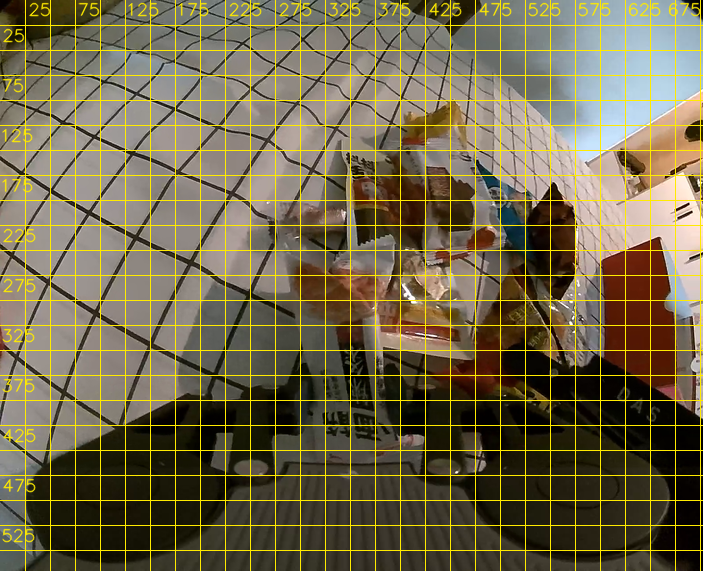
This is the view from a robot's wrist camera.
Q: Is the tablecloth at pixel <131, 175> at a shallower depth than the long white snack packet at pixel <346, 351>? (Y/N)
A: N
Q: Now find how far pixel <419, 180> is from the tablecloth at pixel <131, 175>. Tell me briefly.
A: About 17.6 cm apart.
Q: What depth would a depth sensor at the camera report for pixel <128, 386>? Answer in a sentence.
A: I'd estimate 12.6 cm.
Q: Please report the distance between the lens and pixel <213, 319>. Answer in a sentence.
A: It's about 15.2 cm away.
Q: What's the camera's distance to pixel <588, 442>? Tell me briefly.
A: About 5.6 cm.
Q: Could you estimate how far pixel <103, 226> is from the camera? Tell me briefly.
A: Close to 13.6 cm.
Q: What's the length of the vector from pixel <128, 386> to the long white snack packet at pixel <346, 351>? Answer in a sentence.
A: I'd say 10.5 cm.
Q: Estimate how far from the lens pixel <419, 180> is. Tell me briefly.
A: 19.8 cm, roughly.
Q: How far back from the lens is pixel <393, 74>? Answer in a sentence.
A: It's 26.7 cm away.
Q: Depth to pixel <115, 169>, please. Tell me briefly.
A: Estimated at 14.5 cm.
